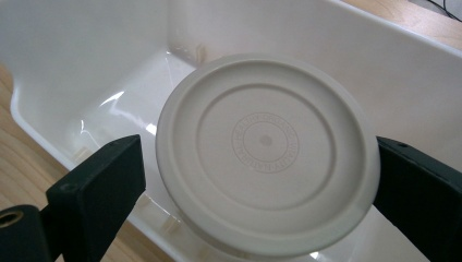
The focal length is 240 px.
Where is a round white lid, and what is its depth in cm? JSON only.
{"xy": [267, 150], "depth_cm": 8.7}
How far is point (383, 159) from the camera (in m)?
0.076
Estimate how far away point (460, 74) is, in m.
0.116
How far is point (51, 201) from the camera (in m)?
0.056
